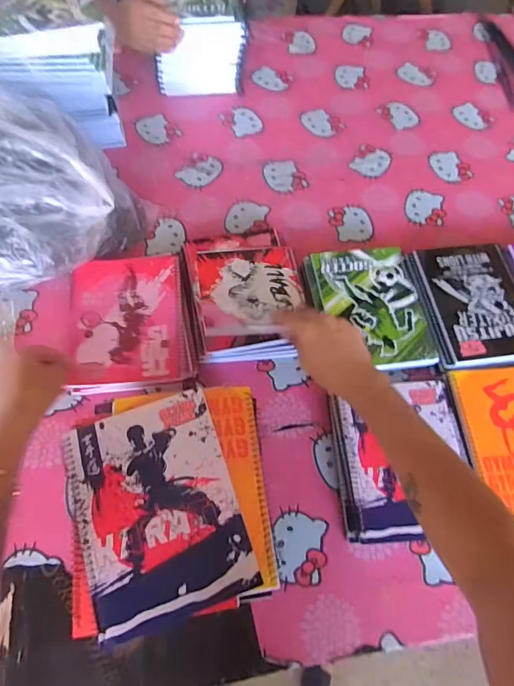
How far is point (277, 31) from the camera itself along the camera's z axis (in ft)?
3.301

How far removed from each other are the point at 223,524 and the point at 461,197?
72.8cm

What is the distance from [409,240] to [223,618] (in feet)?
2.057

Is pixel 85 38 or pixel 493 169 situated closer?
pixel 85 38

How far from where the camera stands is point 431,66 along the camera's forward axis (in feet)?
3.271

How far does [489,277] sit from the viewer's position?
70.1cm

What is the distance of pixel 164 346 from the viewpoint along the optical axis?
1.997 feet

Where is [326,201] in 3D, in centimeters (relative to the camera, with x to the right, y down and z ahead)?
(12.5, -25.4, 79.5)

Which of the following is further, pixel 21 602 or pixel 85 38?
pixel 85 38

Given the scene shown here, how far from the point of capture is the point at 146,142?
837 millimetres

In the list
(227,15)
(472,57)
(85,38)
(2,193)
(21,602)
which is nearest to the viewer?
(21,602)

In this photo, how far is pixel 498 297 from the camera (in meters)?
0.684

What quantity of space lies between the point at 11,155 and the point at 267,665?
0.663 m

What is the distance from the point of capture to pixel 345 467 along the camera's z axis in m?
0.577

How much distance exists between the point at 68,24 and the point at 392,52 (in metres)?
0.719

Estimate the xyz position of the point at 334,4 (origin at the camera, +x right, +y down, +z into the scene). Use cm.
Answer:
(36.6, -160.3, 209.8)

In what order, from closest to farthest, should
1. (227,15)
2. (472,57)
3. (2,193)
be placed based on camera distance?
1. (2,193)
2. (227,15)
3. (472,57)

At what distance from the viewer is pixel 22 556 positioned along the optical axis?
52.0cm

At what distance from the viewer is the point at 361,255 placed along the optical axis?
698mm

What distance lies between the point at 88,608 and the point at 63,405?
0.914 ft

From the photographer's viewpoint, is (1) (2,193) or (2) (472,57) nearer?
(1) (2,193)

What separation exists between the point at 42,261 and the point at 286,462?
1.394 ft

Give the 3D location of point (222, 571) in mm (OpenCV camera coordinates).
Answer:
(-31, 206, 400)
